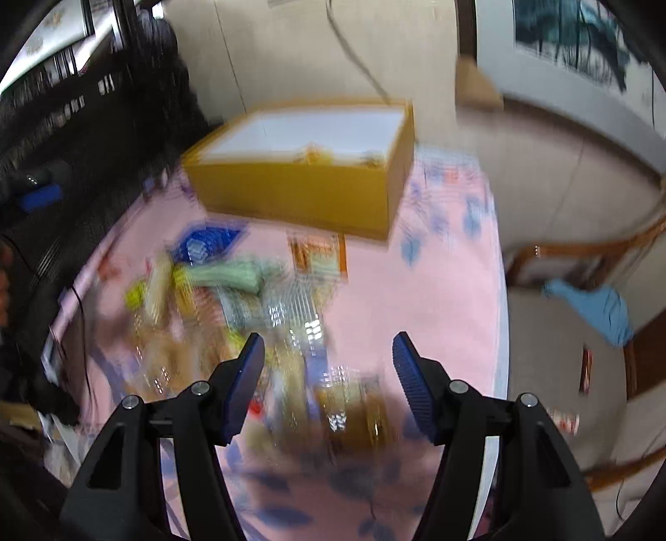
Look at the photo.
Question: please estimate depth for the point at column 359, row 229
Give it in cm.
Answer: 31.5 cm.

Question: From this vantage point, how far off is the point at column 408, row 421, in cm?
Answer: 19.4 cm.

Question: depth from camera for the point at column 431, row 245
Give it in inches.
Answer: 12.2 in.

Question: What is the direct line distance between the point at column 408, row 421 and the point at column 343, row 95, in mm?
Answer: 555 mm.

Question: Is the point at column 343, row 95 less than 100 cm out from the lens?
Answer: Yes.

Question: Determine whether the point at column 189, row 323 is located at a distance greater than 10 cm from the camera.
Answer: Yes.

